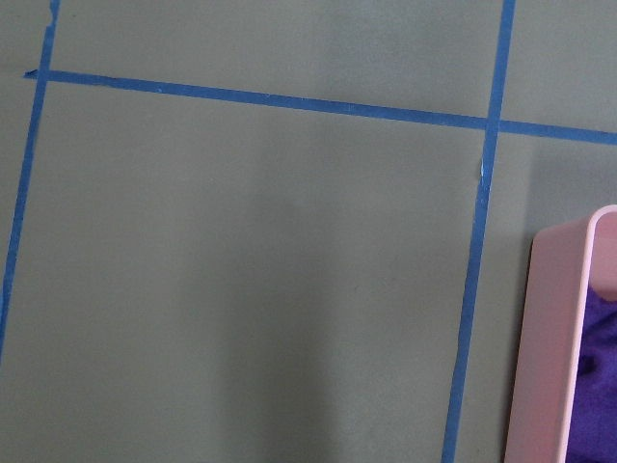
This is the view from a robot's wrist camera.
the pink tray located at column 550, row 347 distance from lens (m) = 0.297
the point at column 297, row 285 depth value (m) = 0.376
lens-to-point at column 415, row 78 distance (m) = 0.376
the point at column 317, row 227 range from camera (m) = 0.377
